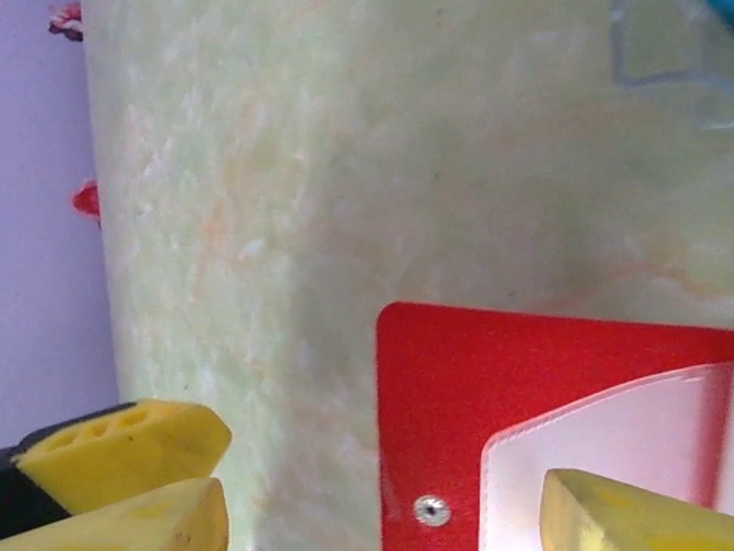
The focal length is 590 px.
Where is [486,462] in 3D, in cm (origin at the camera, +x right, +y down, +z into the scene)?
(3.4, 5.3, 16.5)

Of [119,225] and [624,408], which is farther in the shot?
[119,225]

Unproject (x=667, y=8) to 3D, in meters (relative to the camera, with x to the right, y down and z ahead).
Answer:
(0.063, -0.056, 0.120)

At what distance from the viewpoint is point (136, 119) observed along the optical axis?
16.20 inches

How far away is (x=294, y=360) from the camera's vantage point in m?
0.26

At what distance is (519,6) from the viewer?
149mm

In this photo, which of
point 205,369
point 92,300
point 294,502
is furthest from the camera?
point 92,300

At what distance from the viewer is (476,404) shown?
6.61 inches

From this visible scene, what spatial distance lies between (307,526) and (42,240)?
0.45m

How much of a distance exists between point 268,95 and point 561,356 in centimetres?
17.6

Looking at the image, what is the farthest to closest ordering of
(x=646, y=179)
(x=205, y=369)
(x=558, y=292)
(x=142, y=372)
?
1. (x=142, y=372)
2. (x=205, y=369)
3. (x=558, y=292)
4. (x=646, y=179)

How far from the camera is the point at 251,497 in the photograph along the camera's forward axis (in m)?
0.32

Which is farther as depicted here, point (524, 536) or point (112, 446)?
point (112, 446)

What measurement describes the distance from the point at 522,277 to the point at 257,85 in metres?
0.17

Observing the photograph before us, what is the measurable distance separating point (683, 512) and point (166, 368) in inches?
15.40

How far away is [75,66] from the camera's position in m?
0.58

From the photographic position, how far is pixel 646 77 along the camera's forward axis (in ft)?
0.41

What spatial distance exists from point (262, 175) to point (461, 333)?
0.453 ft

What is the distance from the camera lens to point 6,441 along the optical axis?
1.865 feet

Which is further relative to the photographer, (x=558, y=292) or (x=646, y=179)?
(x=558, y=292)

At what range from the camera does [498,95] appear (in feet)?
0.52

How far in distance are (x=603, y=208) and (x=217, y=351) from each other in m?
0.25

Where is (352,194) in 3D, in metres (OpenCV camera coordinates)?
(-0.005, -0.030, 0.216)
